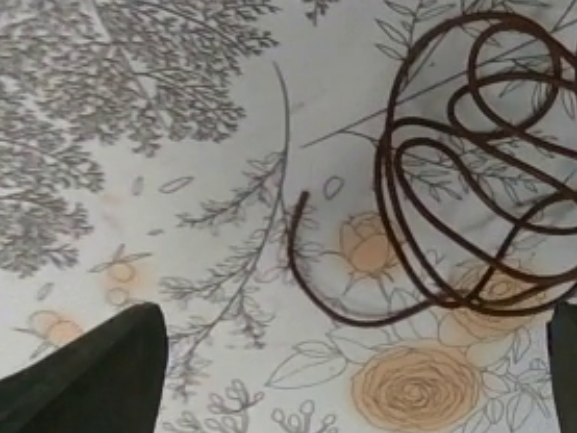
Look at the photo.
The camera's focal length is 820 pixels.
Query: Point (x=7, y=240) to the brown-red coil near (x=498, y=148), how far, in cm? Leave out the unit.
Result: 12.9
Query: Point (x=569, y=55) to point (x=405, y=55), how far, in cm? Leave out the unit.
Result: 3.7
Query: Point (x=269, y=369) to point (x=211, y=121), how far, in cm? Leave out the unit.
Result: 8.2
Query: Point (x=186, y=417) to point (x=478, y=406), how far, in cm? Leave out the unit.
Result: 9.0
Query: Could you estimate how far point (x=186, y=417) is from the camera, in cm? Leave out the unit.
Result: 25.6
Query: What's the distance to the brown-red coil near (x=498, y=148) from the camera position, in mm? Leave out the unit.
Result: 195
